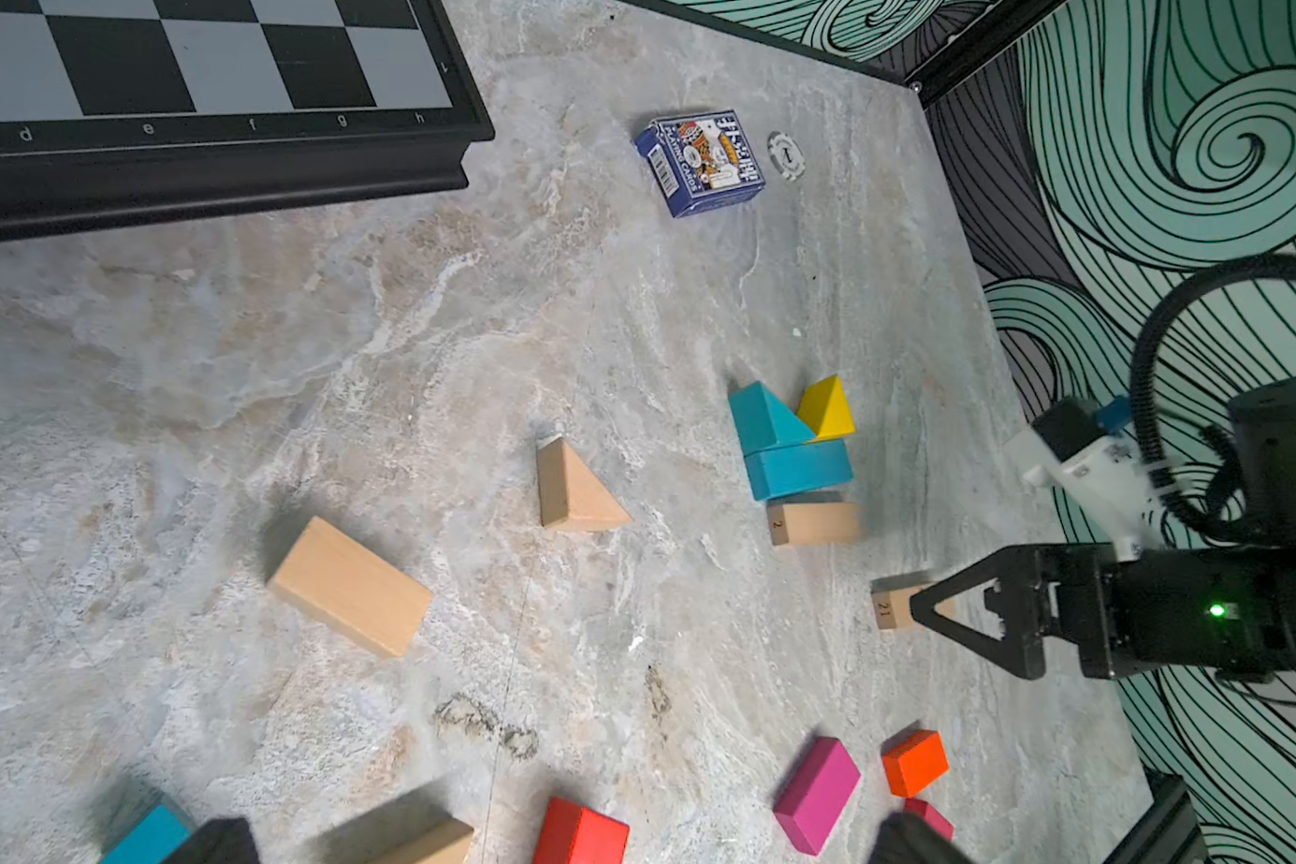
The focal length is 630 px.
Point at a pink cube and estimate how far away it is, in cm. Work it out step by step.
Location: (827, 776)
Opposite edges: (791, 841), (844, 748)
Size in the image = √((844 − 791)² + (841 − 748)²) = 107 px
True size ≈ 6.1 cm
Depth = focal length × true size / size in the image = 630 × 6.1 / 107 = 35.9 cm
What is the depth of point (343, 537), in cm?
25.5
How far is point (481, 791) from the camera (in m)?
0.289
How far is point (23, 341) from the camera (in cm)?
24.2
